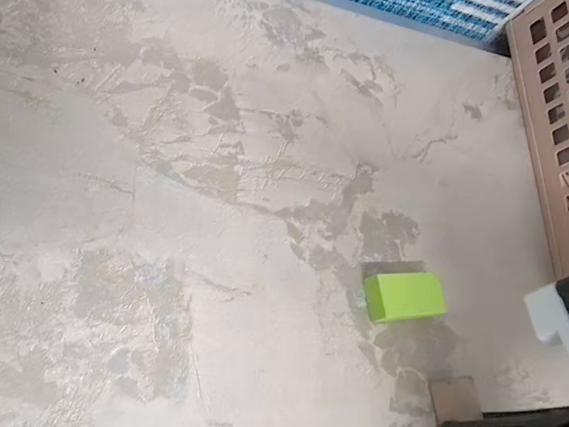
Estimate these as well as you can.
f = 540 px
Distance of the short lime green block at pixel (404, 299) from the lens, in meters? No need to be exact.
It's 0.40 meters away.
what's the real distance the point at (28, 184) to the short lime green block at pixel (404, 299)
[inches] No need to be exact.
approx 10 inches
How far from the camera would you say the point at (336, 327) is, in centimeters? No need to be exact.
About 37 centimeters.
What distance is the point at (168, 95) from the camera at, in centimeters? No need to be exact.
Looks like 36 centimeters.
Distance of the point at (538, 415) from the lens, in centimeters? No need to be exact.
35 centimeters or so.
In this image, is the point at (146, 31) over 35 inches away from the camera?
no
